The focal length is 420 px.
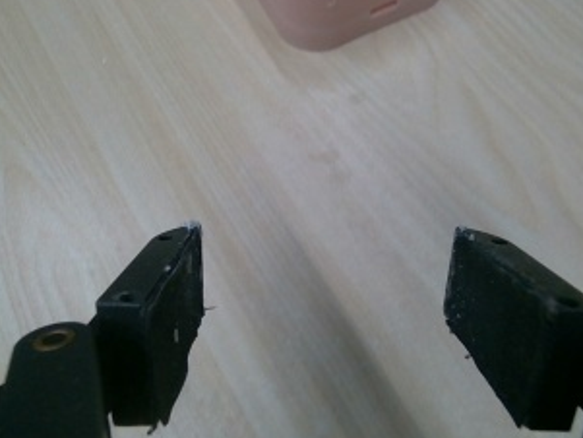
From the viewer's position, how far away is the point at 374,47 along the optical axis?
0.196 metres

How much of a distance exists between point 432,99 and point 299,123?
0.060 meters

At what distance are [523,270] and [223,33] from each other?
0.585ft

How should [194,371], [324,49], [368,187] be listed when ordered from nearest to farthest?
1. [194,371]
2. [368,187]
3. [324,49]

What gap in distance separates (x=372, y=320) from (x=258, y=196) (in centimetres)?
6.7

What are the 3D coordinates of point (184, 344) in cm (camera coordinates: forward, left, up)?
(8.2, 2.1, -2.5)

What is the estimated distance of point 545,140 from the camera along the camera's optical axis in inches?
6.98

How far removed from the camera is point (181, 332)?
3.21 inches

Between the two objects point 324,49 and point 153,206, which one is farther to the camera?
point 324,49

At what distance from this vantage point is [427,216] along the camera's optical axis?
0.169 m

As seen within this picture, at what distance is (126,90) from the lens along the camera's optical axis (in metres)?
0.194

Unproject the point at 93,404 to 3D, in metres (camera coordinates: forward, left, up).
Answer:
(0.052, 0.025, -0.023)

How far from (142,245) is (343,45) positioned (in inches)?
5.03

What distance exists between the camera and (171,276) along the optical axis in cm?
7.7

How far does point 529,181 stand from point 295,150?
9.7 cm

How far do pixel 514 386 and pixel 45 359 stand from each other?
0.243 ft

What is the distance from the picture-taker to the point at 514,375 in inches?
2.77

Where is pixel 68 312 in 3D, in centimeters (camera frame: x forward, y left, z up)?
(16.2, 8.7, -3.7)

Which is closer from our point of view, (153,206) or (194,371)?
(194,371)

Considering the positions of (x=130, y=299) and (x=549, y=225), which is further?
(x=549, y=225)

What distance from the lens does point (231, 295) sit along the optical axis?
162 millimetres

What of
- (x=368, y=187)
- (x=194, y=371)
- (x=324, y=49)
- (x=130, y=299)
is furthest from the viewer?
(x=324, y=49)

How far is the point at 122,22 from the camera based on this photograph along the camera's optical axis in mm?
207
